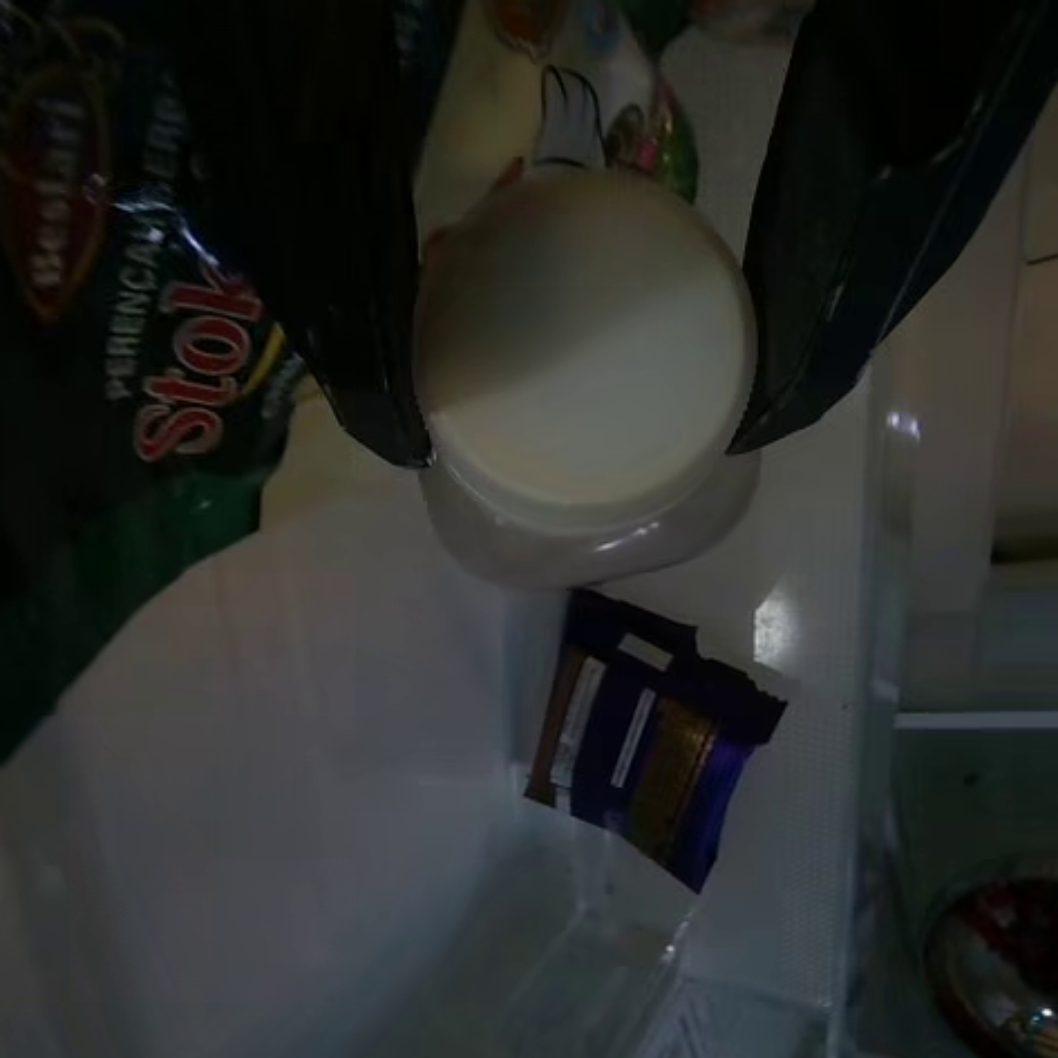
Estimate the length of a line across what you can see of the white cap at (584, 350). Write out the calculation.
Physical span ≈ 3.6 cm
Endpoints: (584, 173), (584, 529)
Apparent span = 529 − 173 = 356 px
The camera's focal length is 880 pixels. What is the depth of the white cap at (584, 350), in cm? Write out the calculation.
Distance = focal length × physical span ÷ apparent span = 880 × 3.6 ÷ 356 = 8.9 cm
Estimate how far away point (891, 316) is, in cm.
7.7
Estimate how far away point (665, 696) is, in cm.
24.7
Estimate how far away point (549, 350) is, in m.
0.088
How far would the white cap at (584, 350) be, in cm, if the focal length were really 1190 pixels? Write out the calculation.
Distance = focal length × physical span ÷ apparent span = 1190 × 3.6 ÷ 356 = 12.0 cm
